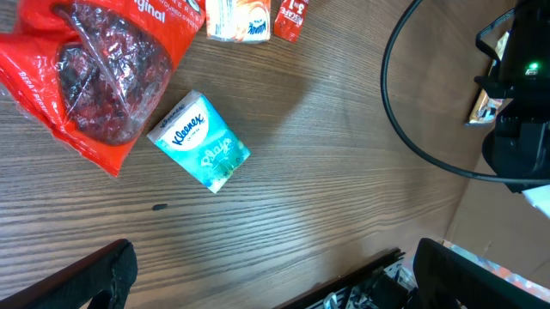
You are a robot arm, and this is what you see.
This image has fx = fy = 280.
> Would the red bag near [92, 51] need to move right or left in this photo to end up aligned with the gripper?
right
> Which vertical image direction should the gripper follow to line up with the red packet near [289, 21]?
up
> With respect to the camera, is the red packet moved farther or closer when it's brought to the red bag near [92, 51]?
closer
